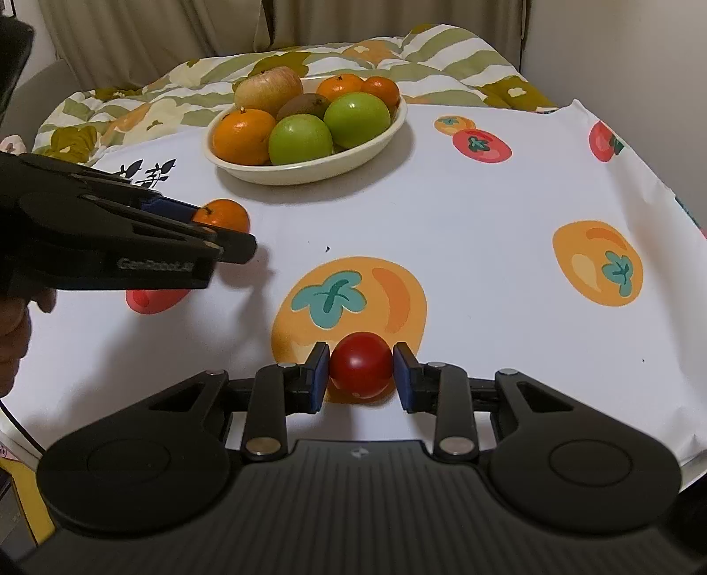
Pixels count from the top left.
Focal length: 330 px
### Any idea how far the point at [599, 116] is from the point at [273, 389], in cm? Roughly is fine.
The Euclidean distance from the point at [599, 116] to the point at [273, 389] measures 111cm.

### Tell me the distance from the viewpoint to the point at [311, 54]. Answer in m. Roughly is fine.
In camera coordinates, the point at [311, 54] has a depth of 0.83m.

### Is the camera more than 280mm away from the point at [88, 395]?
No.

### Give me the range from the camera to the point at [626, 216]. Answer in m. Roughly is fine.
The camera sees the point at [626, 216] at a depth of 0.22m.

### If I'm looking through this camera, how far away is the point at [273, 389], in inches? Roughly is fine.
The range from the camera to the point at [273, 389] is 3in.

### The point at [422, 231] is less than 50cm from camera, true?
Yes.

